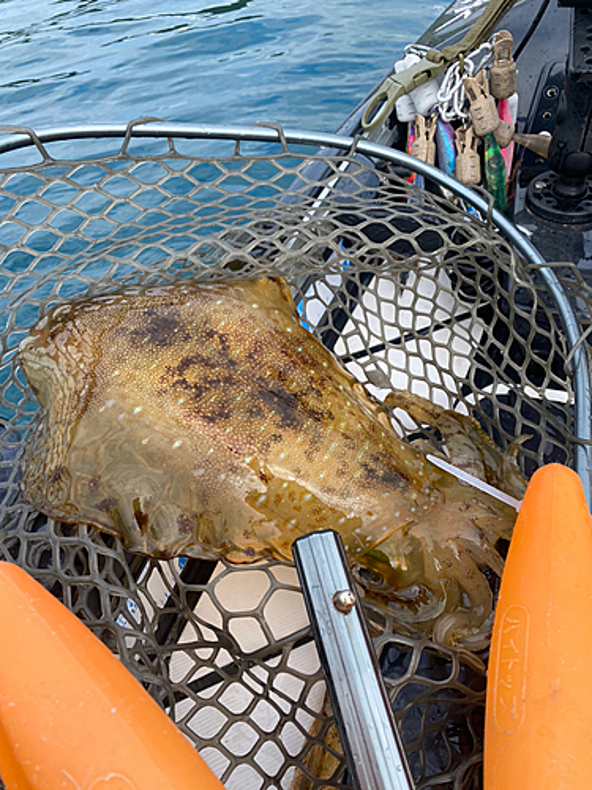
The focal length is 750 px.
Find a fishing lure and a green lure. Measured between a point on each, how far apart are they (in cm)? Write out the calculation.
Fishing lure: at (510, 147), depth ≈ 83.4 cm
Green lure: at (494, 173), depth ≈ 80.7 cm
Gap across the image ≈ 4.4 cm
Depth gap = 83.4 - 80.7 = 2.7 cm
Total distance = √(gap across the image² + depth gap²) = √(4.4² + 2.7²) = 5.2 cm
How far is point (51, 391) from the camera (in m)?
0.518
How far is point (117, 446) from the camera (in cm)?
50.2
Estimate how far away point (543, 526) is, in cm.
44.5
